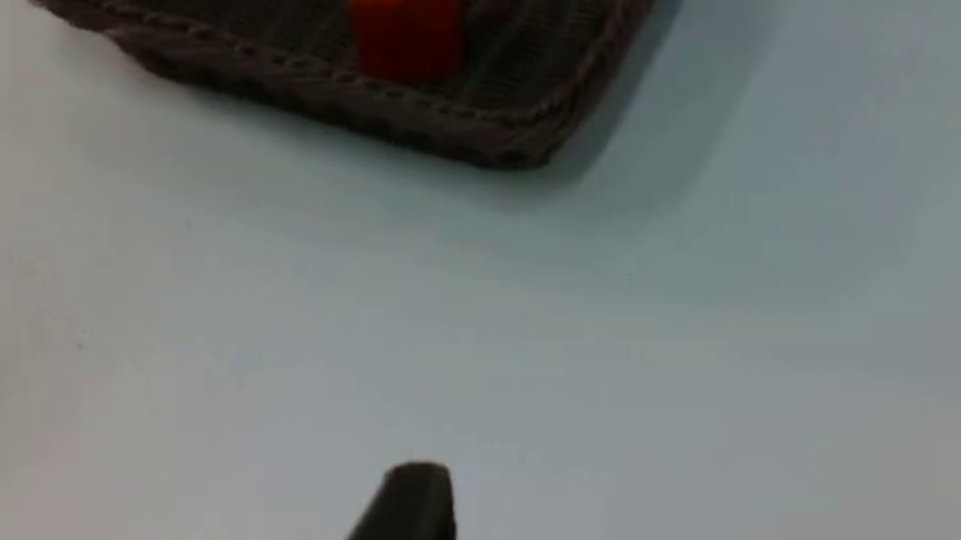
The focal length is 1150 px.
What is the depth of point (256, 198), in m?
0.532
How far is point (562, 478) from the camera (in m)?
0.432
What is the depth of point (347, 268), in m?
0.503
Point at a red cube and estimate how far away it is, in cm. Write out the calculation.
Location: (404, 2)
Edges: (350, 9), (460, 3)
Size in pixels = sqrt((460 - 350)^2 + (9 - 3)^2) = 110 px
Actual size ≈ 5.0 cm
Distance from the camera = focal length * actual size / size in pixels = 1150 * 5.0 / 110 = 52.3 cm
